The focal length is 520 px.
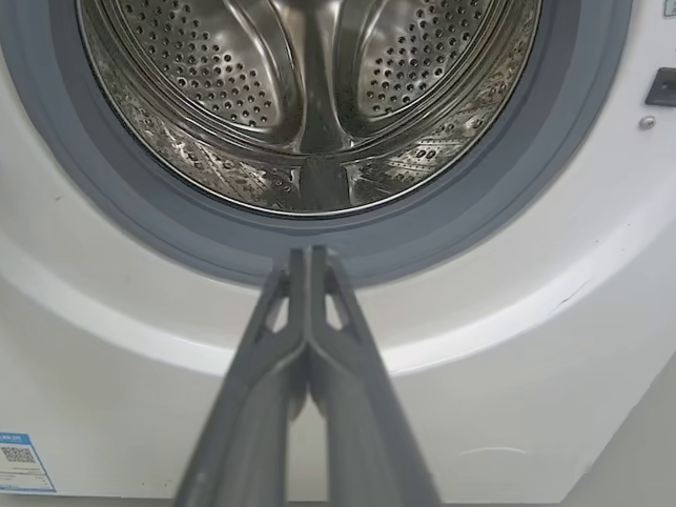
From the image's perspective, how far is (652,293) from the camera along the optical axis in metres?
0.374

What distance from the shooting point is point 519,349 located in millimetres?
403

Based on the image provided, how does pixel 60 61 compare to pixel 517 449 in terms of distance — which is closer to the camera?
pixel 60 61

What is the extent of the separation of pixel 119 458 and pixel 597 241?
451mm

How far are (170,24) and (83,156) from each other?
1.334ft

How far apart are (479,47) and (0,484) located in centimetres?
74.8

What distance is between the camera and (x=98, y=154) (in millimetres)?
310

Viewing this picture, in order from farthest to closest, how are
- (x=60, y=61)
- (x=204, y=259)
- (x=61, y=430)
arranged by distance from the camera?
(x=61, y=430) → (x=204, y=259) → (x=60, y=61)

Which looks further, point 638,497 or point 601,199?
point 638,497

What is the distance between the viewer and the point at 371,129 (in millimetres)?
737

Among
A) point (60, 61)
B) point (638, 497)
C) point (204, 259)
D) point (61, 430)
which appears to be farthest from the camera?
point (638, 497)

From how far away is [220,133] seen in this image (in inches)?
28.19

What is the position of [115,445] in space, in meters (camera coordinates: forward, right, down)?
(0.468, -0.203, 0.175)

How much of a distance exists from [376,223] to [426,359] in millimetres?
114

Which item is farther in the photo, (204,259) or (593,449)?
(593,449)

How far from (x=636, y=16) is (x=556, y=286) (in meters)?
0.186

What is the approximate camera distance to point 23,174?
1.034 ft

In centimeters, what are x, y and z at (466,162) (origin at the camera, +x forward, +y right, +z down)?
(38.3, 9.6, -6.8)

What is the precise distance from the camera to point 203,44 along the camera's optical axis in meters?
0.653

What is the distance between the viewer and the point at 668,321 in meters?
0.394

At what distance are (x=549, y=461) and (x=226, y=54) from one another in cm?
60.3

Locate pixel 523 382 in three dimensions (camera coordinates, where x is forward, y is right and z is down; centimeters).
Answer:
(43.0, 15.2, 10.5)

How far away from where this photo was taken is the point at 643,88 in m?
0.298
